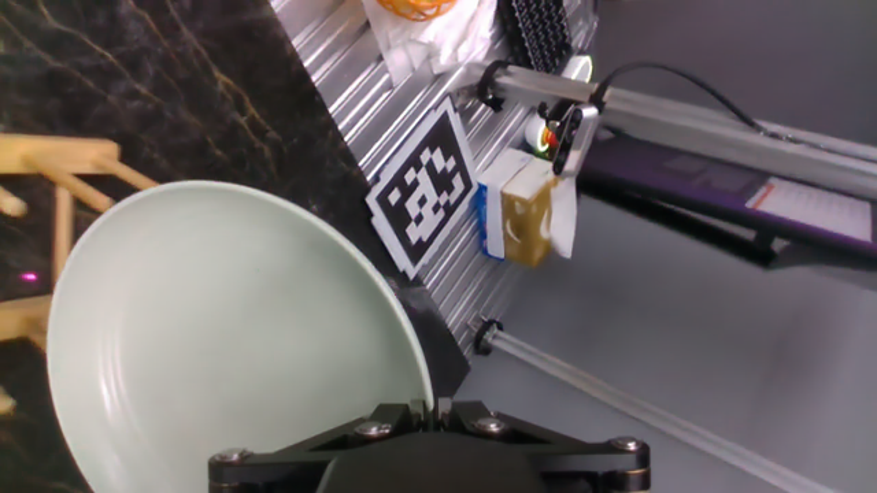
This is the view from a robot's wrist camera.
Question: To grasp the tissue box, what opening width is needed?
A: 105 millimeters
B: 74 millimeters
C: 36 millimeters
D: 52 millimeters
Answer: A

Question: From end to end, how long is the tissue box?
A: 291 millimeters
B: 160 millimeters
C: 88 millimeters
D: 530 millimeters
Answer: B

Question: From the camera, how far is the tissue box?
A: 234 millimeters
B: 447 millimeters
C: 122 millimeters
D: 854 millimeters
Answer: D

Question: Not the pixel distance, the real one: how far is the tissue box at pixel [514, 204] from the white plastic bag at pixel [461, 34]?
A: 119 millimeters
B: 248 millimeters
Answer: B

